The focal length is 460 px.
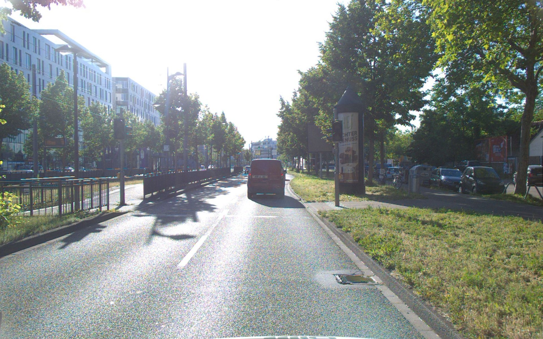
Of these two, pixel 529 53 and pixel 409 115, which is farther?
pixel 409 115

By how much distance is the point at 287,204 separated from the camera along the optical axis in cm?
1889

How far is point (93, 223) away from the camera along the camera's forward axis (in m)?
11.6

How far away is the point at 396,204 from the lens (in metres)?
17.5

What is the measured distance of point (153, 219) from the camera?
1342 centimetres

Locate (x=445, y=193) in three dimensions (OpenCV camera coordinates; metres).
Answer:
(8.73, 1.34, 23.57)

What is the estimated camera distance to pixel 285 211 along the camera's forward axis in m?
16.0

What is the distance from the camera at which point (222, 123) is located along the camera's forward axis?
192 ft

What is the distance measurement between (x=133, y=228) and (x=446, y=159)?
6494 centimetres

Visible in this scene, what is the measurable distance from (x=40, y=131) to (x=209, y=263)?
35.6 m

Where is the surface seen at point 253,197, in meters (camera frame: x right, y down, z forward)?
(-1.10, 1.47, 22.64)

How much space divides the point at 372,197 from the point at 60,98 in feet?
95.4

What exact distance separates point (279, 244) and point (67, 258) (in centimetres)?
396

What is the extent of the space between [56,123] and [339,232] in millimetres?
32564

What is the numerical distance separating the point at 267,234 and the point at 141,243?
291 centimetres

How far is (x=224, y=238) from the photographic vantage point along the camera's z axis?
10.1 m

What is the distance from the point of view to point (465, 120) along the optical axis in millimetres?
53106

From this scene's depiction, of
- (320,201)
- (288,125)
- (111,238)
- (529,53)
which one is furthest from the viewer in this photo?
(288,125)

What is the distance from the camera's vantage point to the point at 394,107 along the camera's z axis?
26.8m

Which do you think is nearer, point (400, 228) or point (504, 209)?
point (400, 228)

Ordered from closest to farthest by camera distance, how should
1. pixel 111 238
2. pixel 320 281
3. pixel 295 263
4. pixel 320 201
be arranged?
pixel 320 281 → pixel 295 263 → pixel 111 238 → pixel 320 201

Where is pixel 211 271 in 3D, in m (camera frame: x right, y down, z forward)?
(-0.99, 1.53, 7.01)

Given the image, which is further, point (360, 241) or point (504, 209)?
point (504, 209)
